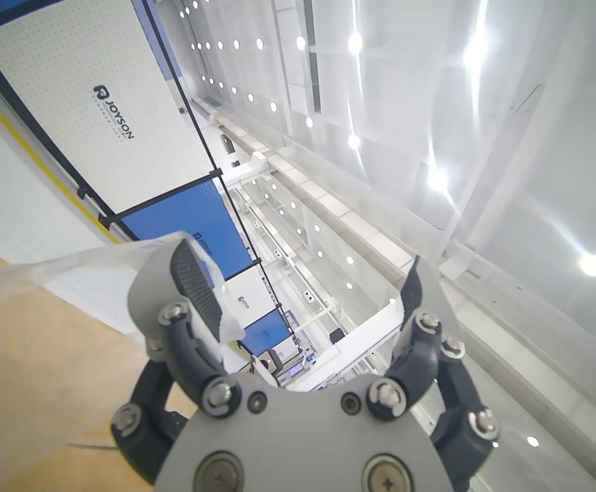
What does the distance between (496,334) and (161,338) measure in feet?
20.16

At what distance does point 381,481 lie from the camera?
43 mm

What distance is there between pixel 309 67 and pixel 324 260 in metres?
5.46

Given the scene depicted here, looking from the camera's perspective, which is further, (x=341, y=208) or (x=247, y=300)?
(x=341, y=208)

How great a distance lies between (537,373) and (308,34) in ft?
26.94

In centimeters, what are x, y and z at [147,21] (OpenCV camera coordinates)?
(-113.2, -161.2, 144.0)

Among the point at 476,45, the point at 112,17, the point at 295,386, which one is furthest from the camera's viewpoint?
the point at 295,386

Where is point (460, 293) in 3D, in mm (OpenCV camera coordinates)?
(3512, 1068, 4913)

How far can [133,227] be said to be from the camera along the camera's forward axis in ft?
6.98

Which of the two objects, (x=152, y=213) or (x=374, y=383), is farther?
(x=152, y=213)

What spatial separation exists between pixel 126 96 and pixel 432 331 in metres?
2.33

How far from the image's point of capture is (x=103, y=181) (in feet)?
5.87

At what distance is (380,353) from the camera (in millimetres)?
6528

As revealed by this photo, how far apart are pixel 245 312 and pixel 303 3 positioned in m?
6.05

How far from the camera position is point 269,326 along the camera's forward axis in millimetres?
4371

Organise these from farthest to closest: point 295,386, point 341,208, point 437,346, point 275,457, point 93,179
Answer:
point 341,208, point 295,386, point 93,179, point 437,346, point 275,457

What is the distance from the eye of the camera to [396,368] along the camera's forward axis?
0.07m

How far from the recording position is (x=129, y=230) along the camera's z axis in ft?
6.95

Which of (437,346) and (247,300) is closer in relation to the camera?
(437,346)

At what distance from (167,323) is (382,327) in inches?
251.34

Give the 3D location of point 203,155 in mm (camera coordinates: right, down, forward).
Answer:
(-959, -860, 2086)

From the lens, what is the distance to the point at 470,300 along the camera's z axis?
4.81 metres

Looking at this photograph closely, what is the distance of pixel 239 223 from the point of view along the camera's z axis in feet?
9.10
